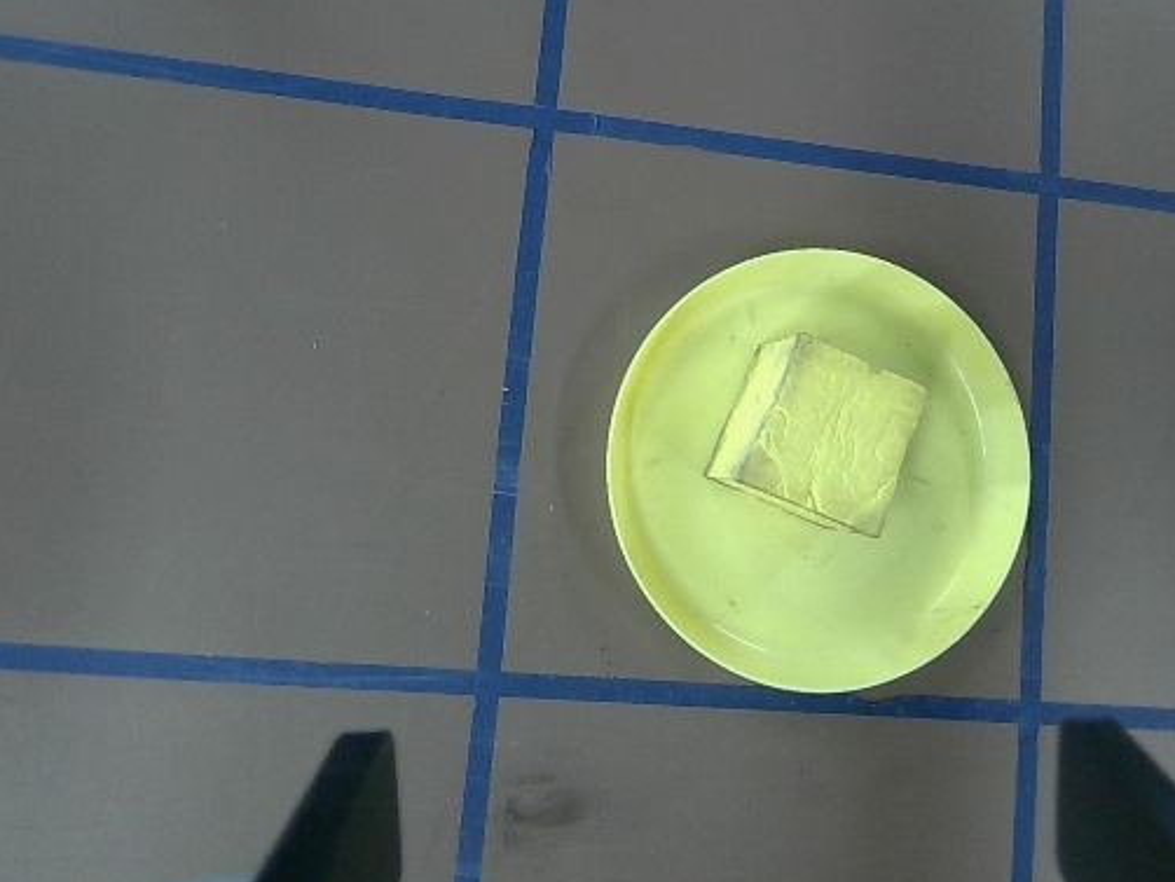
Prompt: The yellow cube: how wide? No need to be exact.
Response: 3 inches

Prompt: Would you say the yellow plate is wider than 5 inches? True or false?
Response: True

